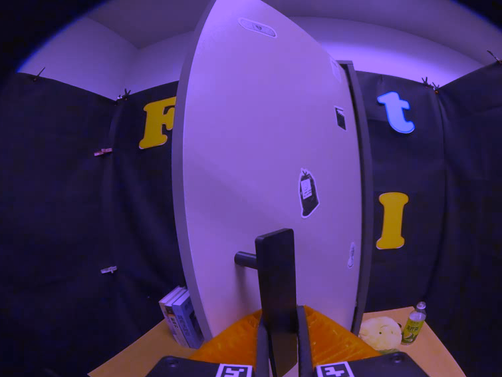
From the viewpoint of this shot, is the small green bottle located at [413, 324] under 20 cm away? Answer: nope
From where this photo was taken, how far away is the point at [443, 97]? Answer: 69.6 cm
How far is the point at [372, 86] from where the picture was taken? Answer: 85.2 cm
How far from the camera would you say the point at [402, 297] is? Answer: 77.0 cm
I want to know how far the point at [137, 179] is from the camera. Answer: 95.1 cm
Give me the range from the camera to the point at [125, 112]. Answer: 99.8 cm
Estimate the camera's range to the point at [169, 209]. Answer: 92.0 cm
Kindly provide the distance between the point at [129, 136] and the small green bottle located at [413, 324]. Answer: 152.9 cm
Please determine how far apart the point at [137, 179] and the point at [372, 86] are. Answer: 128.4 cm
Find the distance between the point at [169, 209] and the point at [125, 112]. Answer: 72.3 cm
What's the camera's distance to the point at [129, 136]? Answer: 97.5 cm
